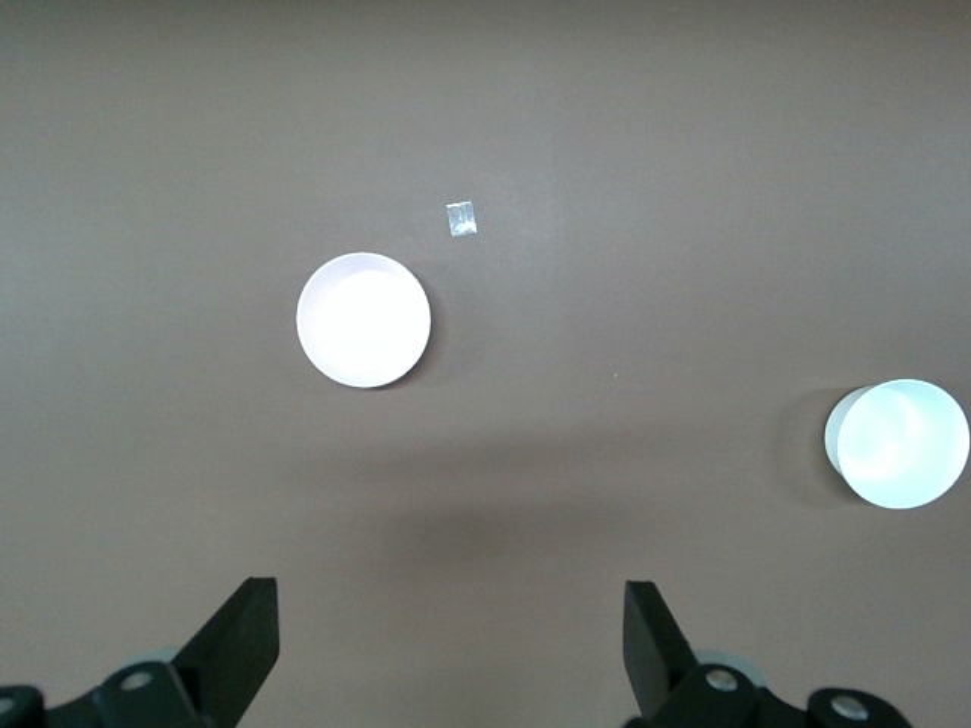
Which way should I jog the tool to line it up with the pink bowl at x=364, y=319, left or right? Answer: Left
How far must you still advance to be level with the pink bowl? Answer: Around 15.9 inches
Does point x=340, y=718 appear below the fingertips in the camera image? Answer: Yes
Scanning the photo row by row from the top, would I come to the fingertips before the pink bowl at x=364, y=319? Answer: No
